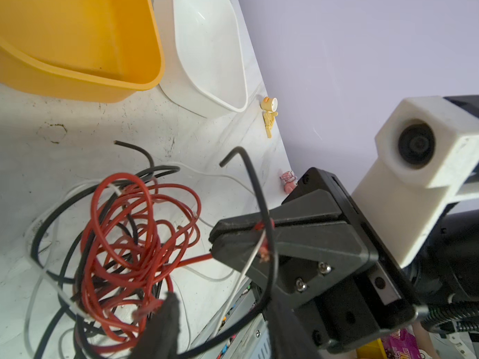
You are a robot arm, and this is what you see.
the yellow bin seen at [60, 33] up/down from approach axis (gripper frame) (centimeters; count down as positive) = -10.0
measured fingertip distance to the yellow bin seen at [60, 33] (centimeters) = 30.0
